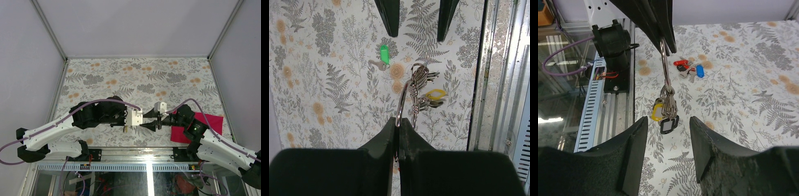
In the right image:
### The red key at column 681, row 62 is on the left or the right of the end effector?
Right, that's it.

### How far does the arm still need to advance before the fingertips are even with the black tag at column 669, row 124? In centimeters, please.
4.6 centimeters.

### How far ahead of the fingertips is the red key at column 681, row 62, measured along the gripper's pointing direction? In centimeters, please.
Around 34.0 centimeters forward.

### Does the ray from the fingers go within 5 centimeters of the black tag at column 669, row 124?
No.

